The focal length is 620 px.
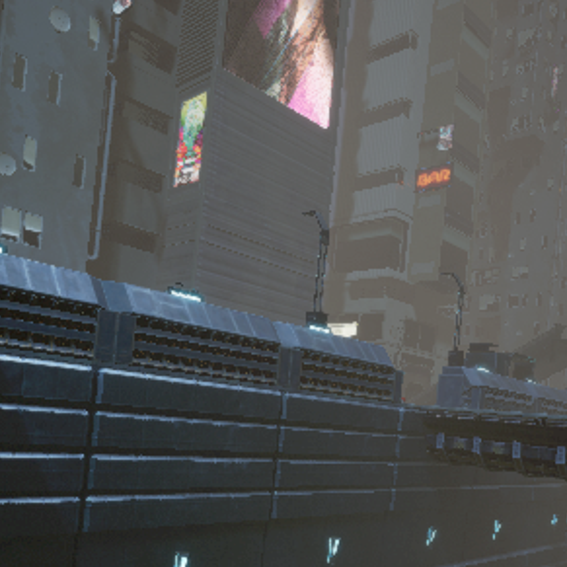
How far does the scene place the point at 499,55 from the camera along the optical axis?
258ft

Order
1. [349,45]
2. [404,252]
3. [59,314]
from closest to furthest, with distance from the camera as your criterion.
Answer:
[59,314] < [404,252] < [349,45]

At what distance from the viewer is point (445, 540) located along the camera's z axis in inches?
941

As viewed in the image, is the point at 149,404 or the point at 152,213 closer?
the point at 149,404

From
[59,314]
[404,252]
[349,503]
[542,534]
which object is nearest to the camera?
[59,314]

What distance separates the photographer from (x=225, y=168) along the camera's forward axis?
31.6m

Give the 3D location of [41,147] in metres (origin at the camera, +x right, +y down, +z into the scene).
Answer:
(-10.00, -5.41, 26.19)

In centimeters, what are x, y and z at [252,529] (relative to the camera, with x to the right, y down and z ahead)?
(-87, 681, 1635)

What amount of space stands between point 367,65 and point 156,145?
36.7 m

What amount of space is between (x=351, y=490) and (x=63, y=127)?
62.2ft

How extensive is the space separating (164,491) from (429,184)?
4968cm

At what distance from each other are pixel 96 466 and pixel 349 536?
10116 millimetres

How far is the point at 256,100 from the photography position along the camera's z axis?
110 feet

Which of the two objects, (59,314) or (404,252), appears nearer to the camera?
(59,314)

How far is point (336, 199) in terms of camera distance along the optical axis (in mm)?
62776

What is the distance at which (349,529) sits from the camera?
19.5 metres

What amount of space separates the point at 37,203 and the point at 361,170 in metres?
40.1

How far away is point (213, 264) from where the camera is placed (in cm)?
3058

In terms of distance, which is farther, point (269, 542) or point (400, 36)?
point (400, 36)

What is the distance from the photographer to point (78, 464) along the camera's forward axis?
1251 cm

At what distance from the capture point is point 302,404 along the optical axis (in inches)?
706

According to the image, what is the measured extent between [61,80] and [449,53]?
43.2m

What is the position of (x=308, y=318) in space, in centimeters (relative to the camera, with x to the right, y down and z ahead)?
(85, 143, 2328)
